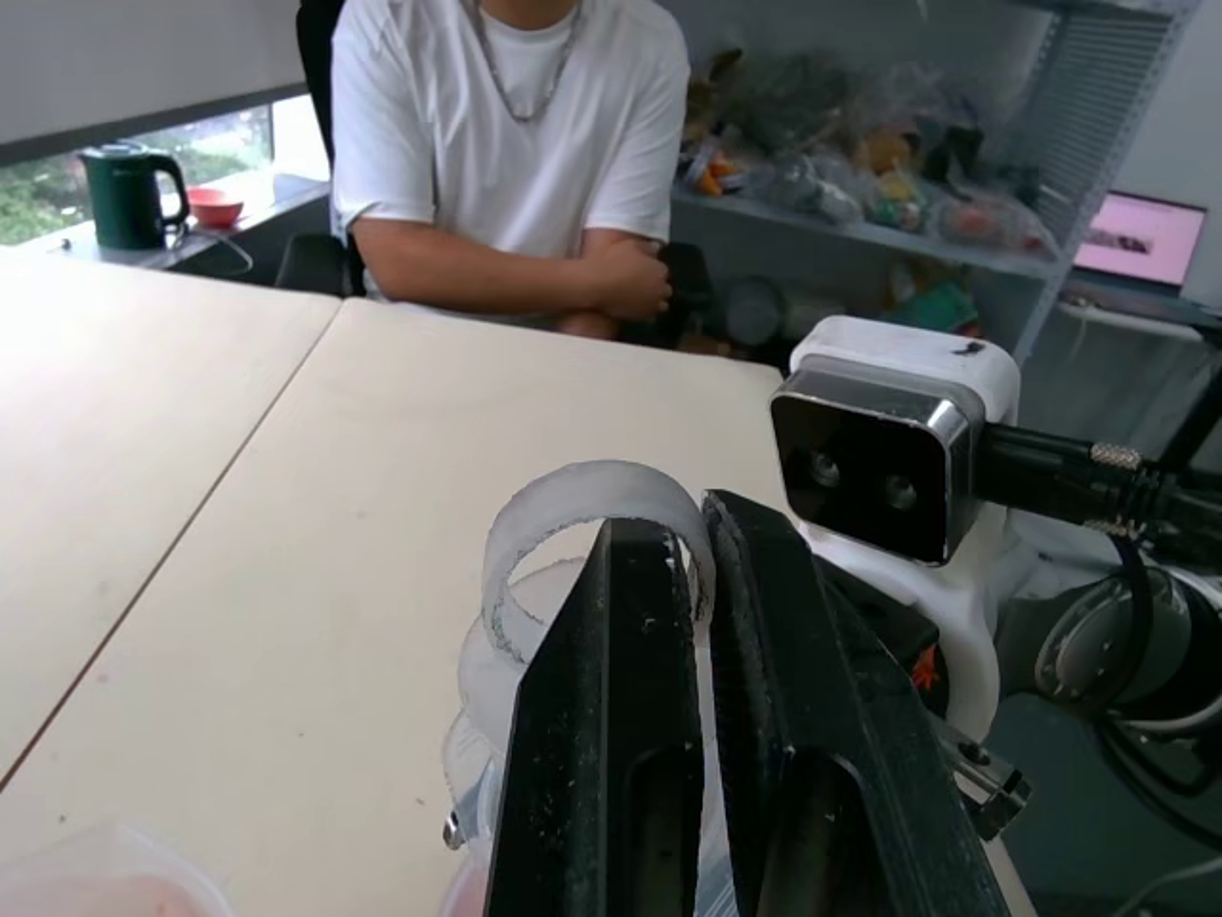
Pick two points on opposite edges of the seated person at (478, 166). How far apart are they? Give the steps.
Physical size ≈ 39.0 cm
Edges: (333, 164), (674, 169)
Size in pixels = √((674 - 333)² + (169 - 164)²) = 341 px
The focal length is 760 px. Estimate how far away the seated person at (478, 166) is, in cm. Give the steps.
Distance = focal length · physical size / size in pixels = 760 · 39.0 / 341 = 86.9 cm
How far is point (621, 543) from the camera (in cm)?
8.1
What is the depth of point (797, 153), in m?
1.488
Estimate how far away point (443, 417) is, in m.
0.506
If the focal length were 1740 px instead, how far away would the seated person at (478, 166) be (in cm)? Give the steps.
Distance = focal length · physical size / size in pixels = 1740 · 39.0 / 341 = 199.0 cm
